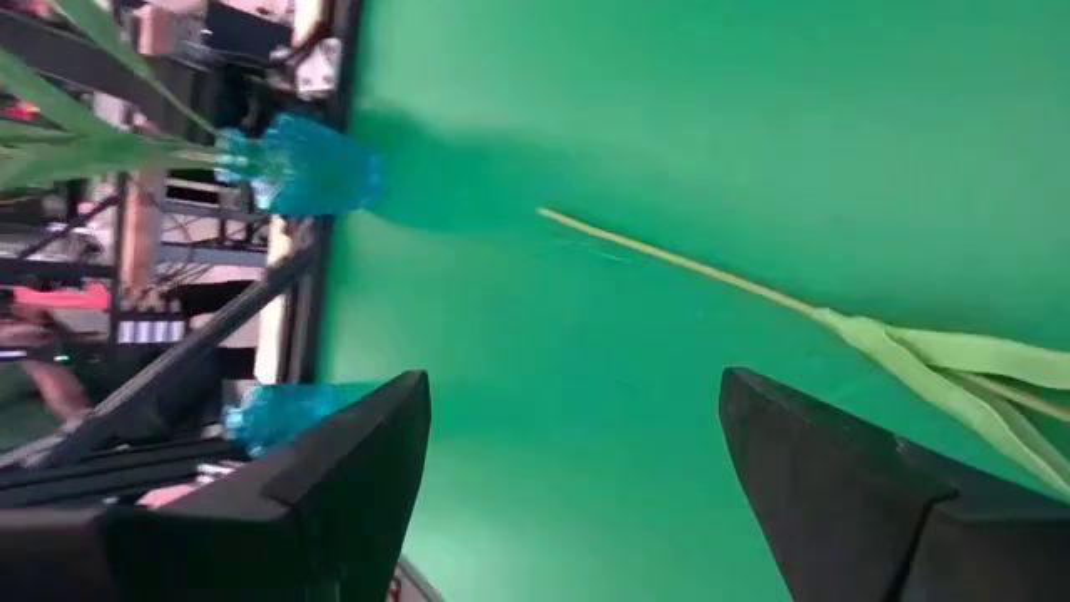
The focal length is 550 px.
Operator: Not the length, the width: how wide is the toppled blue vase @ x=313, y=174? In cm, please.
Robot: I'd estimate 8.3 centimetres.
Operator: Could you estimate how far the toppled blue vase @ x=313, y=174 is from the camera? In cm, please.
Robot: Roughly 46.2 centimetres.
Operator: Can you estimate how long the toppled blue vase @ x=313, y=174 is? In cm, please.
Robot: It measures roughly 13.6 centimetres.
